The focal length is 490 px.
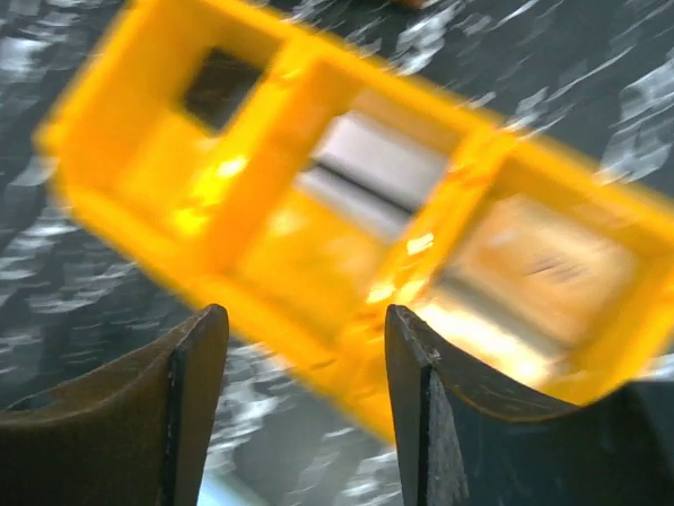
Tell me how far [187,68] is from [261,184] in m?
0.135

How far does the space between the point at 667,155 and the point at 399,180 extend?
17.0cm

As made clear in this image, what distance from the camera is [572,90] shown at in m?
0.329

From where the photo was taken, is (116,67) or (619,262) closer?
(619,262)

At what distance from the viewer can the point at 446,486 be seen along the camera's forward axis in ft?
0.236

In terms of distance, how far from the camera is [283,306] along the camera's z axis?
341 millimetres

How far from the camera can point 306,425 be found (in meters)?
0.328

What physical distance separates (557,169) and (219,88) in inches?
10.09

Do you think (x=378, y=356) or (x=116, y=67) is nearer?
(x=378, y=356)

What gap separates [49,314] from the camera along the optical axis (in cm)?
38.2

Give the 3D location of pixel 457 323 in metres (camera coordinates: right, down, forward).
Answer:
(0.077, 0.045, 0.312)

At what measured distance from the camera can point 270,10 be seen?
38.4 cm

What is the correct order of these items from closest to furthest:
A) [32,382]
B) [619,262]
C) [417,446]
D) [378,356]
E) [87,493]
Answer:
[87,493] → [417,446] → [378,356] → [619,262] → [32,382]

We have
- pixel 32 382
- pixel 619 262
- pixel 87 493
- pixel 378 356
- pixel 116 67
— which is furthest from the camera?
pixel 32 382

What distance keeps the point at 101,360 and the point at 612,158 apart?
0.388m

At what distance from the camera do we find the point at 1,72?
43.1 centimetres

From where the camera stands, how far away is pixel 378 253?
1.096ft

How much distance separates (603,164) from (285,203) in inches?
8.41

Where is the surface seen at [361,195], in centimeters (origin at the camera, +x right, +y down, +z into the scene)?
(1.7, -3.9, 33.9)

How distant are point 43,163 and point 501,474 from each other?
452 mm

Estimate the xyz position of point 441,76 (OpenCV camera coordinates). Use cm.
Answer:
(7.4, -12.5, 34.8)

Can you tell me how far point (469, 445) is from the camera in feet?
0.199
